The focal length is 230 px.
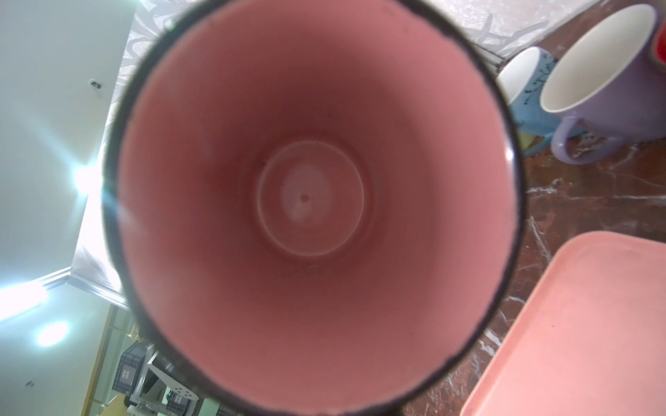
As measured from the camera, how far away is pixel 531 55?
28.2cm

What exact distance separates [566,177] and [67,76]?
8.305 feet

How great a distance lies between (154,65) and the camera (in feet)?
0.16

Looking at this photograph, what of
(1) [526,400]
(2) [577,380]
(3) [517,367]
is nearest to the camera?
(2) [577,380]

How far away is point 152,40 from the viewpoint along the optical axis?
2.097ft

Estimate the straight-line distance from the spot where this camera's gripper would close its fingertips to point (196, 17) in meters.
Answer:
0.10

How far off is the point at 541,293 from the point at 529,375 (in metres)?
0.08

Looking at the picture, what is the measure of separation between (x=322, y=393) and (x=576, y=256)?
1.067ft

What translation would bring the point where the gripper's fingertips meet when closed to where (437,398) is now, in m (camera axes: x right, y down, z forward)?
(0.166, 0.209, 0.250)

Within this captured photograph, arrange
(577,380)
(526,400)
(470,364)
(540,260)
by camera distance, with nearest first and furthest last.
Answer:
(577,380), (526,400), (540,260), (470,364)

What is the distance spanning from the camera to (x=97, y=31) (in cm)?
152.1

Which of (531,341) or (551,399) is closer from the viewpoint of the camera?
(551,399)

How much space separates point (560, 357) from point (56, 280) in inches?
44.67

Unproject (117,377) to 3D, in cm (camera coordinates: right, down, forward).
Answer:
(-190.0, 143.0, 213.1)

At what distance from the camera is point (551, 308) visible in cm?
24.7

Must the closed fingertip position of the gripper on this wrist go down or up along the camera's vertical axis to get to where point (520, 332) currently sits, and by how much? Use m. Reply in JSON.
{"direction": "down", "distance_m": 0.080}

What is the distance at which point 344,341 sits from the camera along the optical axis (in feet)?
0.23

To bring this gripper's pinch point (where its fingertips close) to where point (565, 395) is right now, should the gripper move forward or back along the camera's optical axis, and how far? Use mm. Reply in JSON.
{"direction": "forward", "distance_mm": 114}

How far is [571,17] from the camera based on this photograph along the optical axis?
1.370ft

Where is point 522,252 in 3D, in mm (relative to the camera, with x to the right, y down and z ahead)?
(261, 53, 309)

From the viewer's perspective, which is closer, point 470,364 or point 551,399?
point 551,399

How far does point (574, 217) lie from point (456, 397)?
0.26 metres

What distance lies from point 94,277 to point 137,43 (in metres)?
0.68

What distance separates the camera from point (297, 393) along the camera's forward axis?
52 mm

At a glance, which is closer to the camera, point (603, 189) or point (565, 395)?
point (565, 395)

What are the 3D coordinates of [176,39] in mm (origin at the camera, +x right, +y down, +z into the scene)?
(-31, -33, 48)

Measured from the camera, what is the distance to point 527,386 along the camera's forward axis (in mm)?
240
